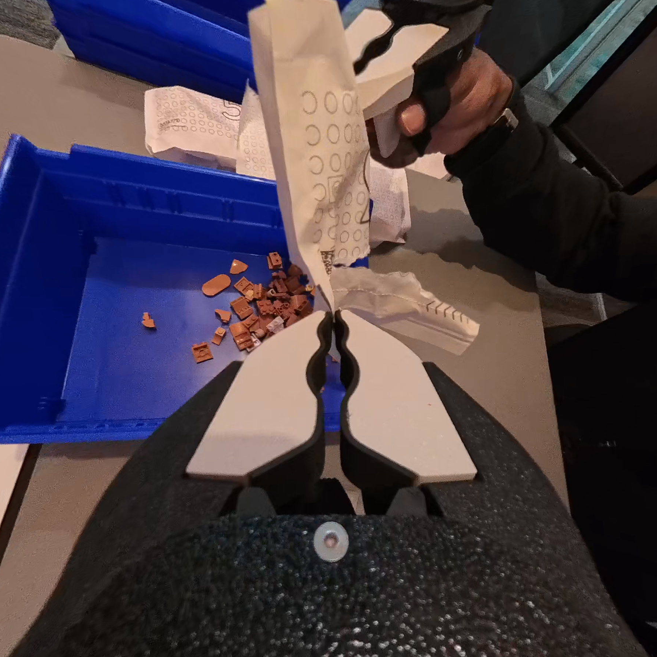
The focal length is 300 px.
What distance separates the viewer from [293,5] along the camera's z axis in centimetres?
9.6

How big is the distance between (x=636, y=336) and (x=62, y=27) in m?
0.773

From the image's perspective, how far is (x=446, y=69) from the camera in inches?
7.58

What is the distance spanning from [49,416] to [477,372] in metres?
0.449

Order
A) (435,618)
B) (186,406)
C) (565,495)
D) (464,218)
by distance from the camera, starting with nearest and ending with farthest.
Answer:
1. (435,618)
2. (186,406)
3. (565,495)
4. (464,218)

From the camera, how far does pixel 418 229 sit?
1.436 feet

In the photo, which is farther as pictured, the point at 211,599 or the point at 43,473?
the point at 43,473

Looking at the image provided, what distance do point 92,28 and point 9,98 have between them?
117mm

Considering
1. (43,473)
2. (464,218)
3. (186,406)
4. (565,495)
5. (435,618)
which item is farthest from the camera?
(464,218)

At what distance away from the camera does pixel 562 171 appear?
1.114 ft

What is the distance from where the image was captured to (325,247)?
0.453 feet

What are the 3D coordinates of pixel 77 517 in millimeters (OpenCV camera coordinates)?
(-203, 154, 241)

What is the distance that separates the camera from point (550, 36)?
0.605m

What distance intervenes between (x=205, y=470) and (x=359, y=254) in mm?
134

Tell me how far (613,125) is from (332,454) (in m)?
0.874

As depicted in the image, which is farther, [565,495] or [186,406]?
[565,495]

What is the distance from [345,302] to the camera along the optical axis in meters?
0.179

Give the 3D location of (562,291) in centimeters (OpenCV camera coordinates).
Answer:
(133.6, -20.9, 167.1)

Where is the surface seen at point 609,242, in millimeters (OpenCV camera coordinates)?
(361, -111, 377)

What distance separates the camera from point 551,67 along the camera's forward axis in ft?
7.829

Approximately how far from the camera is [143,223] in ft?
0.985

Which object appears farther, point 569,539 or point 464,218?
point 464,218

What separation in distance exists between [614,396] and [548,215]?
24.9 centimetres
